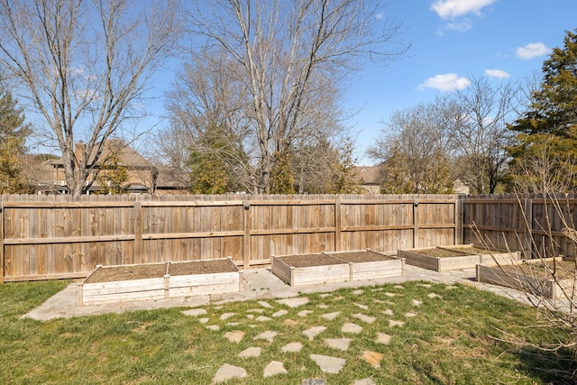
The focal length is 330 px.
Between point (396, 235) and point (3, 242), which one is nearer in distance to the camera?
point (3, 242)

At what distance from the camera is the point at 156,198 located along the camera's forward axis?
729 cm

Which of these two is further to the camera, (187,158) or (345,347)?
(187,158)

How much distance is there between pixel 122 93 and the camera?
32.9 feet

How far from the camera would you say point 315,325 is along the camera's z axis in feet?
13.6

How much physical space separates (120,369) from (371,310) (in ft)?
10.5

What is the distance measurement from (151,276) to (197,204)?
2099 millimetres

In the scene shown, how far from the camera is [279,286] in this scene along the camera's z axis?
6203 millimetres

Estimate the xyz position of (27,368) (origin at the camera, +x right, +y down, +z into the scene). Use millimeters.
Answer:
(-2496, 1681, 3113)

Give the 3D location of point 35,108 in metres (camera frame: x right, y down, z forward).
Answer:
(-7.00, -2.32, 9.01)

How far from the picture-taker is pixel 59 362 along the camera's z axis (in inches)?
126

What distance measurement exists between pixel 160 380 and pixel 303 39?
10069 millimetres

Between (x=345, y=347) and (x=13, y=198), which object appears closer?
(x=345, y=347)

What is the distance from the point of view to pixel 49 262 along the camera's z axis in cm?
658

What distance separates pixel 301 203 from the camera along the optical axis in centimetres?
822

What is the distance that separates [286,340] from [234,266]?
2.90 meters

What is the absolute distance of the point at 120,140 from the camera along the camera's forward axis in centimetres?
1095

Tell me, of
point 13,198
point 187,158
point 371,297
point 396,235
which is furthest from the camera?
point 187,158

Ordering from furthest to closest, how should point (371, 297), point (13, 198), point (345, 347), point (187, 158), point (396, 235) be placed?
1. point (187, 158)
2. point (396, 235)
3. point (13, 198)
4. point (371, 297)
5. point (345, 347)

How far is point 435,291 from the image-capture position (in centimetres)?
562

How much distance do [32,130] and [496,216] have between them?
14.3m

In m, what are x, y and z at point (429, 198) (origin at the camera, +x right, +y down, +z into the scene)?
(4.11, 0.18, 9.48)

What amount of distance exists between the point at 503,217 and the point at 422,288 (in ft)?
14.4
